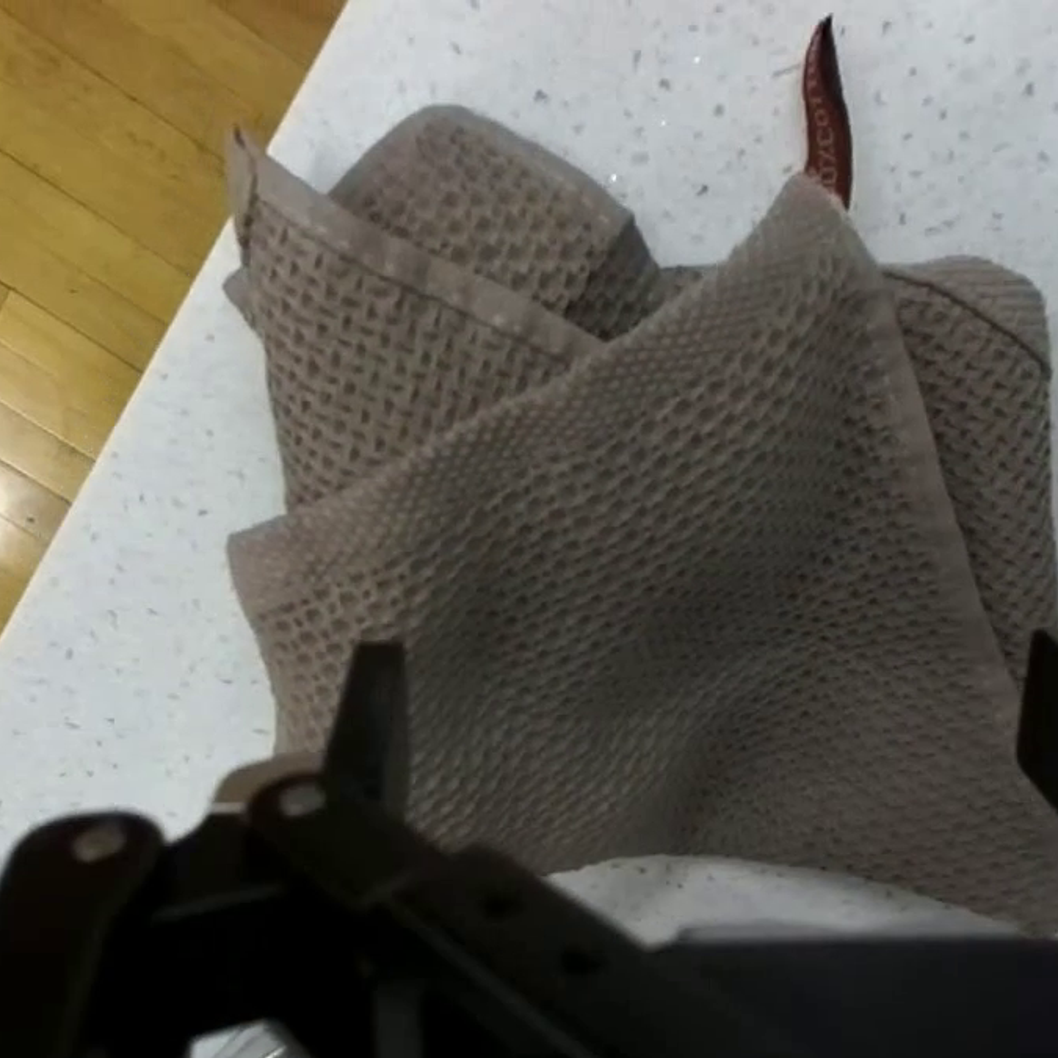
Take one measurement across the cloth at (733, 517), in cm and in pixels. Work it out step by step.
Real span ≈ 18.2 cm
Endpoints: (283, 464), (1052, 555)
Span in the image = √((1052 − 283)² + (555 − 464)²) = 774 px
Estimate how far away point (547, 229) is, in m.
0.238
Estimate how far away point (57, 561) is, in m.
0.317
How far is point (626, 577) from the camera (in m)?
0.246
